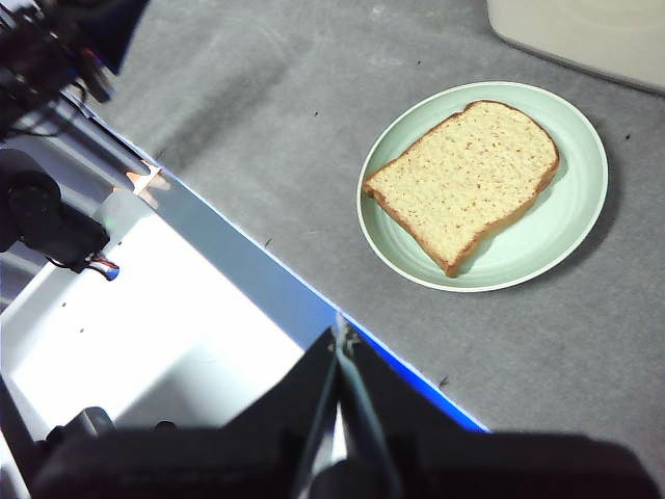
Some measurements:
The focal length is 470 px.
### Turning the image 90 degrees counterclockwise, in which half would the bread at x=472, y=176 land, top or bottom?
top

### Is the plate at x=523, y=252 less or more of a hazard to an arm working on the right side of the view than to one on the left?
more

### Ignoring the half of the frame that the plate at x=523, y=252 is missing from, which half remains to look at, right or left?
right

